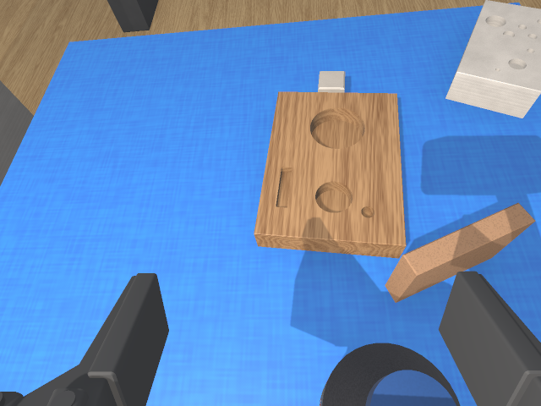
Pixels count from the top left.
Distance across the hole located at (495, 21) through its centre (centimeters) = 2.0
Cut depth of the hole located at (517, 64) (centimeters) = 0.6
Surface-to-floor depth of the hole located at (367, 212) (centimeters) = 1.5
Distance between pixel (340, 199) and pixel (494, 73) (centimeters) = 19.4
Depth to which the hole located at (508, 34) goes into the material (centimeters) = 0.4
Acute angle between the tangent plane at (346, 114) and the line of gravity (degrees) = 0
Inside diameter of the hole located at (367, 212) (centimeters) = 1.1
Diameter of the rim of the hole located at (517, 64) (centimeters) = 1.6
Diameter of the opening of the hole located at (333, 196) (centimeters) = 3.1
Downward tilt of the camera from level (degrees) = 59
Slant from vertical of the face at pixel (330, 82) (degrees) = 90
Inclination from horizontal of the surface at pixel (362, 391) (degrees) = 57
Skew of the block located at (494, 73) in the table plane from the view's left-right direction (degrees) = 62
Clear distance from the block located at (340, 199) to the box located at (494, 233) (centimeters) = 1.5
